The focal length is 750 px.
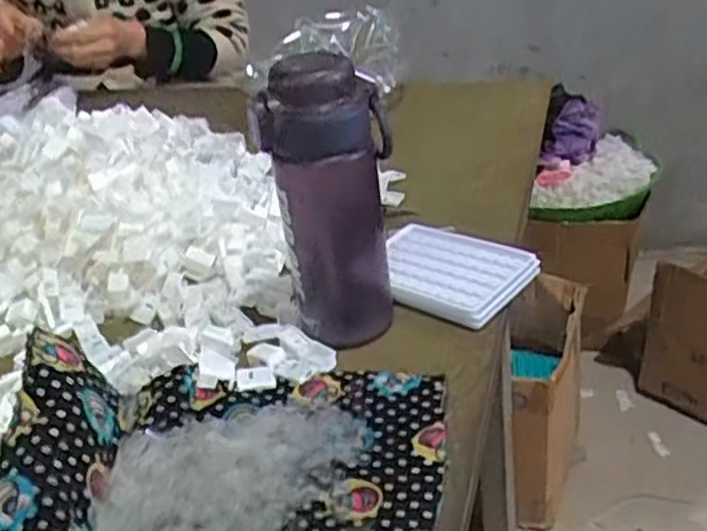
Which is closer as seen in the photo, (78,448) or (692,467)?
(78,448)

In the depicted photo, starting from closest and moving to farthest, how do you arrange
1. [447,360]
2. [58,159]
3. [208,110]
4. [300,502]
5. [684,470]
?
[300,502]
[447,360]
[58,159]
[684,470]
[208,110]

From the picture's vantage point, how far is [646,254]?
5.353 ft

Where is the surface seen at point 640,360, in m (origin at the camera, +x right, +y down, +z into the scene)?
(0.577, 0.191, 1.509)

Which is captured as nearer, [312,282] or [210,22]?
[312,282]

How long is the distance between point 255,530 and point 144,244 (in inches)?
12.20

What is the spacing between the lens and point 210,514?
1.406ft

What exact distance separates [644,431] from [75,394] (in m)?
1.154

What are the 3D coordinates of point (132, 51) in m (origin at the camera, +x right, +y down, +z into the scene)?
(-0.365, -0.354, 1.244)

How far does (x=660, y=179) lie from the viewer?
4.620 ft

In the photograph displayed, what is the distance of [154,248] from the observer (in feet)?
2.134

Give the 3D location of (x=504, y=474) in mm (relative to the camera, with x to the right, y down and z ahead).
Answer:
(232, 320, 1152)

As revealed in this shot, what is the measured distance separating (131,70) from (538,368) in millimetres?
923

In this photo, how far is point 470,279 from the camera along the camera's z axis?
591 millimetres

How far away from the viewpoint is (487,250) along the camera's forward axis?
62.3 centimetres

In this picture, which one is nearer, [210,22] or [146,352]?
[146,352]

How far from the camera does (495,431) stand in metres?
1.117

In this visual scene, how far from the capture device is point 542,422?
1116 mm

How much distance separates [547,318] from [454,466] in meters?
0.964

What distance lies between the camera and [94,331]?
0.621m

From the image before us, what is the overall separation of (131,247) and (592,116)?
118.9 centimetres

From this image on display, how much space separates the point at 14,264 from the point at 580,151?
124.0 cm

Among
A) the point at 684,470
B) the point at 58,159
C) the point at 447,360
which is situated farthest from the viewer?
the point at 684,470
